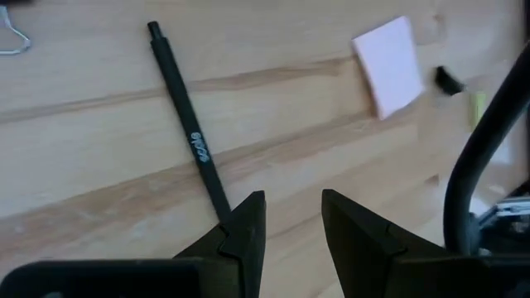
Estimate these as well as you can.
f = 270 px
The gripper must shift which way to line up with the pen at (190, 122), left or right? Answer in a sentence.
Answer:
Aligning the TCP with the pen at (190, 122) requires a shift to the left.
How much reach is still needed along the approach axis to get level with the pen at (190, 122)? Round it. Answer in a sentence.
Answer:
The forward offset of the pen at (190, 122) from the gripper's fingertips along the gripper's axis is 6 centimeters.
